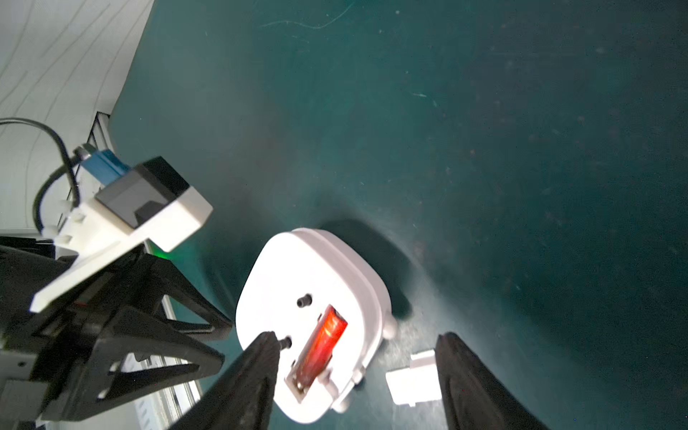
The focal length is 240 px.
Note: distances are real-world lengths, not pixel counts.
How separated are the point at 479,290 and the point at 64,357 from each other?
23.8cm

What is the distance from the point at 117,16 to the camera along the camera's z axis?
0.349 metres

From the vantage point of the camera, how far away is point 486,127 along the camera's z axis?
0.460ft

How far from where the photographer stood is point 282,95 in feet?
0.724

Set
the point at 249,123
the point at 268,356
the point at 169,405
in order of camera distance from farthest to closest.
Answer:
the point at 169,405 > the point at 249,123 > the point at 268,356

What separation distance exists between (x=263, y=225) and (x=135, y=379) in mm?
127

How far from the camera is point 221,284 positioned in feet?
0.796

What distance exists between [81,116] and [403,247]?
57.2 cm

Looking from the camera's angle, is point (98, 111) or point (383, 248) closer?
point (383, 248)

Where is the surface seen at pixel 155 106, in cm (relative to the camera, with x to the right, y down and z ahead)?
(-27.4, -13.7, 34.2)

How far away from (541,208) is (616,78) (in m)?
0.066

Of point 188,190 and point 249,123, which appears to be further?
point 249,123

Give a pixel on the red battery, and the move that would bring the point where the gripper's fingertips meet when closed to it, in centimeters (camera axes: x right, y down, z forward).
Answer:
(326, 346), offset (-1.3, 2.0, 3.9)

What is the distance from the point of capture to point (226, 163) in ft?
0.829

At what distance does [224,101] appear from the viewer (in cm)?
26.3

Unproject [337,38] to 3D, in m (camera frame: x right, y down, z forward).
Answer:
(-0.009, -0.131, 0.196)

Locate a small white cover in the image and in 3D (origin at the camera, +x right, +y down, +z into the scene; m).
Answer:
(412, 376), at (0.040, 0.095, 0.149)

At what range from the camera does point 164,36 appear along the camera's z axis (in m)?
0.346

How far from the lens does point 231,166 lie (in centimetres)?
24.9
